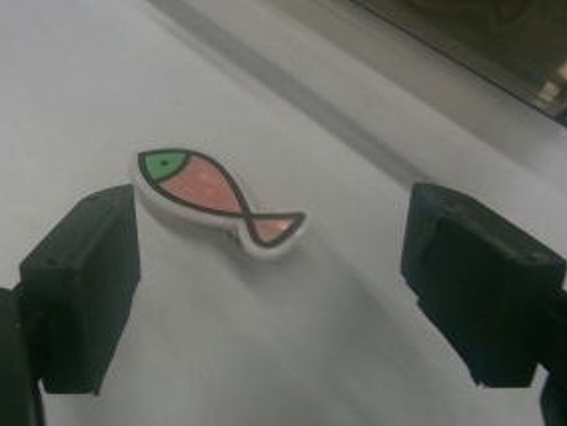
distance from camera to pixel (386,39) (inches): 7.3
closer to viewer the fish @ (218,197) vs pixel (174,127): fish @ (218,197)
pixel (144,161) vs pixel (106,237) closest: pixel (106,237)
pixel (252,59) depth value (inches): 6.5
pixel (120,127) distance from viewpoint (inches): 5.3
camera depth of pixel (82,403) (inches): 3.6
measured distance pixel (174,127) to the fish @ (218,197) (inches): 1.4
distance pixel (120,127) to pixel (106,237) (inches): 2.8
